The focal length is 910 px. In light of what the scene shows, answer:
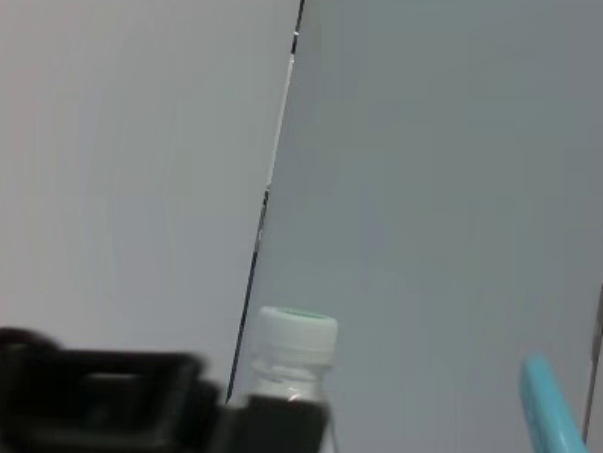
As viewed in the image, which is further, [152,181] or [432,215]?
[152,181]

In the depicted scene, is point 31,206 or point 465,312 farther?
point 31,206

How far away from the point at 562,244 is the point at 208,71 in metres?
0.384

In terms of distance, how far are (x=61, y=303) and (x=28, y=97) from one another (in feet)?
0.561

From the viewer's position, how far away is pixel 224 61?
840 mm

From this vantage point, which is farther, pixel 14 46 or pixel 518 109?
pixel 14 46

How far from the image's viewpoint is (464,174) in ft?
2.193

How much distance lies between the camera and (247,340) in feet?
2.861

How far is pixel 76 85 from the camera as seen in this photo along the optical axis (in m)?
0.770

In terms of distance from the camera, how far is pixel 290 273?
83.2 centimetres

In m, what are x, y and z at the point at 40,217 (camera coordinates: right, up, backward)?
(-0.210, 0.008, -0.768)

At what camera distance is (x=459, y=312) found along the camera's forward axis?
65.4 centimetres

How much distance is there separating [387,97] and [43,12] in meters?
0.283

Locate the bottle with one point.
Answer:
[297,340]

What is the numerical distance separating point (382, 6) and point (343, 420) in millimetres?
347

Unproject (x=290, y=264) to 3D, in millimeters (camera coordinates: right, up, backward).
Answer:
(-10, -34, -834)

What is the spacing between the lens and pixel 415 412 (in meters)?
0.677

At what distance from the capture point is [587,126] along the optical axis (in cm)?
58.2
